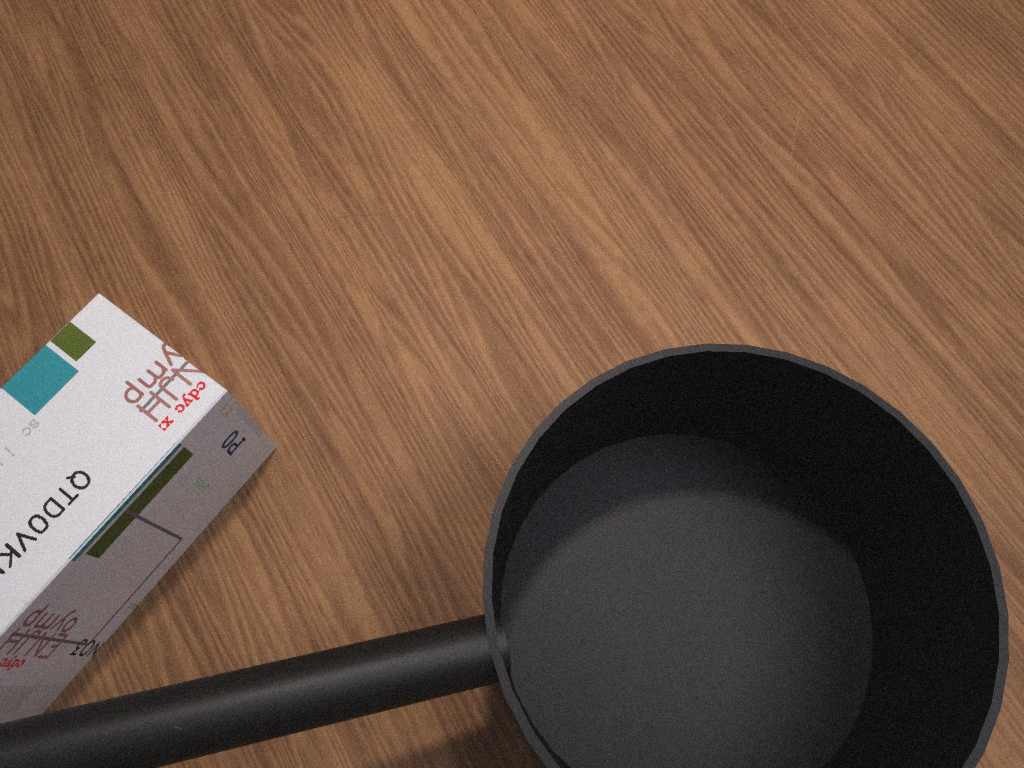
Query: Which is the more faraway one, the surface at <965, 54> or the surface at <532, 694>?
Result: The surface at <965, 54>.
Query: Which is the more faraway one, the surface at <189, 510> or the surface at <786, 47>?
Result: The surface at <786, 47>.
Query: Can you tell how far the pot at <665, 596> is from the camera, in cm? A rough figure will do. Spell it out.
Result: Thirty-six centimetres.
